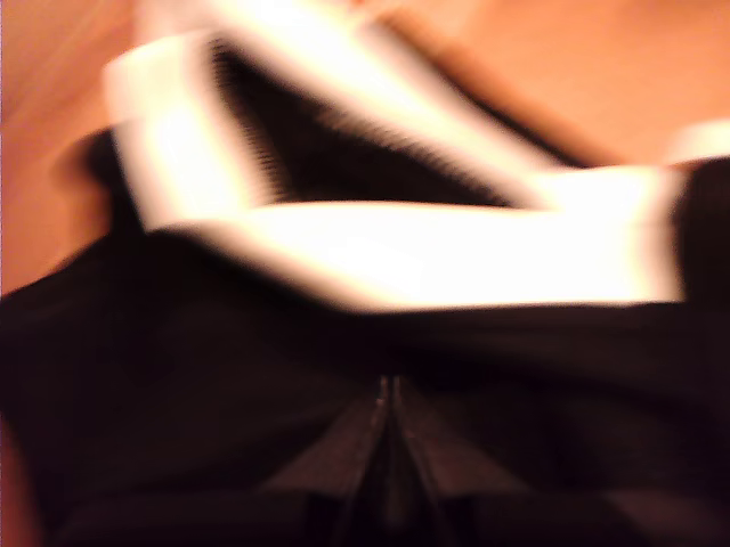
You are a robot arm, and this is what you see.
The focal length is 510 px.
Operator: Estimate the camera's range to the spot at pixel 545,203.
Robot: 15 centimeters
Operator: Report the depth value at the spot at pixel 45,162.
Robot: 24 centimeters
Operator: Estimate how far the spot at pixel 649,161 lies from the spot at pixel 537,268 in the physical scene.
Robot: 5 centimeters
